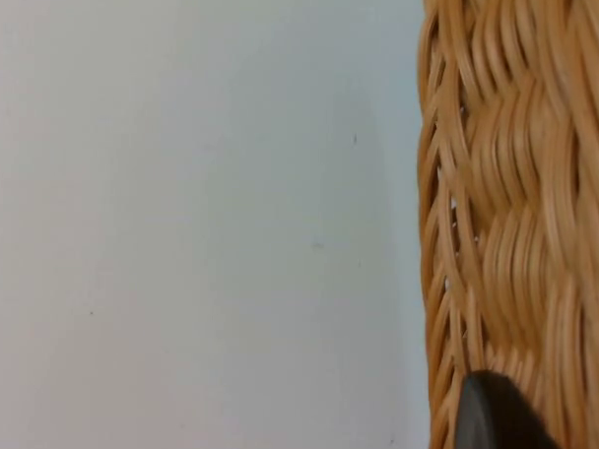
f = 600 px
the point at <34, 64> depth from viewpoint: 30cm.
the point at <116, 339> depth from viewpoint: 28cm.
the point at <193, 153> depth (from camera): 32cm.
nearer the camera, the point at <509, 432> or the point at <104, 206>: The point at <509, 432>.
